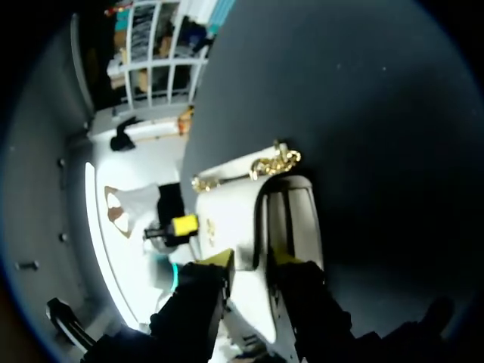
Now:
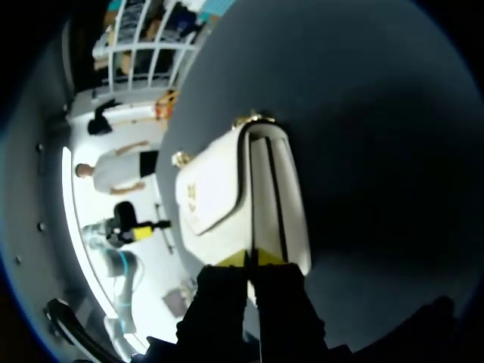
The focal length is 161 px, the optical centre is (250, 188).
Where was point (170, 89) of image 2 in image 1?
[190, 105]
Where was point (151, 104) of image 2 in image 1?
[173, 120]
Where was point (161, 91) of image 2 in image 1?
[182, 107]
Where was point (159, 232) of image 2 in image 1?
[186, 246]
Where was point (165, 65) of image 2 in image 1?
[183, 81]
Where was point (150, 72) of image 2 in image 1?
[169, 89]
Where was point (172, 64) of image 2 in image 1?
[189, 80]
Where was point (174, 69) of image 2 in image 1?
[192, 84]
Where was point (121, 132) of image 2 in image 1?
[144, 148]
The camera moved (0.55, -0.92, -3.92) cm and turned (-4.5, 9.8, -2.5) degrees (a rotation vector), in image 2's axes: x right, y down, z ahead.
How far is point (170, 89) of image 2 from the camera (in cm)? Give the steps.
Match in image 1: (190, 105)
Lens distortion: too large to triangulate
Depth ≈ 277.8 cm
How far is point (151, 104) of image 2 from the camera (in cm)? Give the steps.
Match in image 1: (173, 120)
Lens distortion: too large to triangulate
Depth ≈ 254.6 cm
